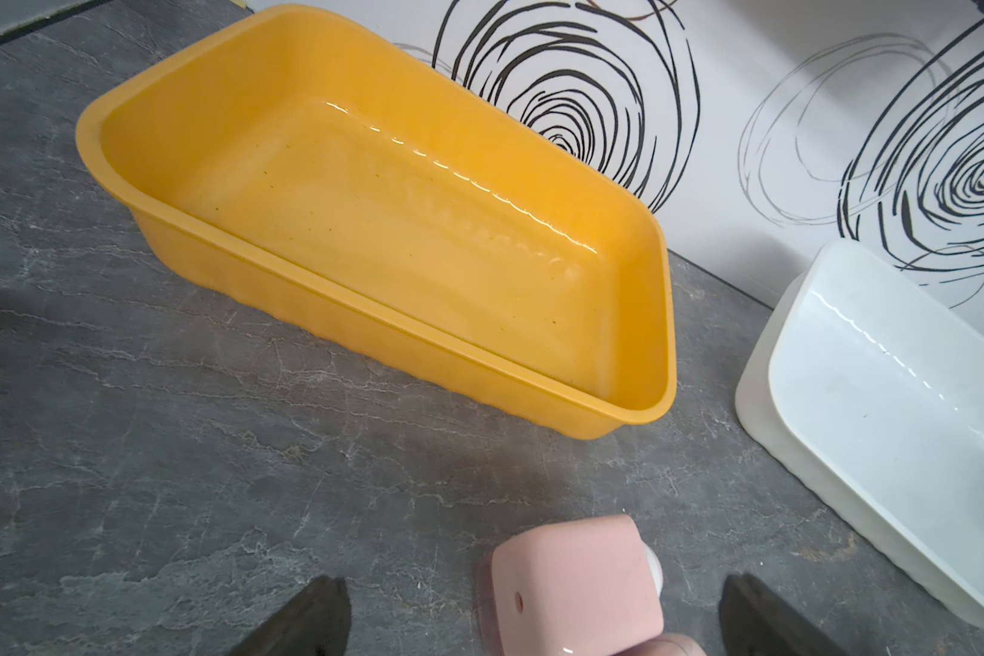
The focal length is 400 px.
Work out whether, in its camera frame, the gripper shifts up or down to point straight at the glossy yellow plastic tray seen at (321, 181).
Up.
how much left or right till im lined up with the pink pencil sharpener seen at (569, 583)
Right by 1.6 centimetres.
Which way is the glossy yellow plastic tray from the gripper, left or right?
Left.
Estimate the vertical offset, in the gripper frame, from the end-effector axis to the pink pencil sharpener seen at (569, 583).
Down by 7.0 centimetres.
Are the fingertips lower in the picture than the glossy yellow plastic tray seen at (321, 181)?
Yes.
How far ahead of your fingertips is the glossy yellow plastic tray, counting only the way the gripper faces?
28.4 centimetres.
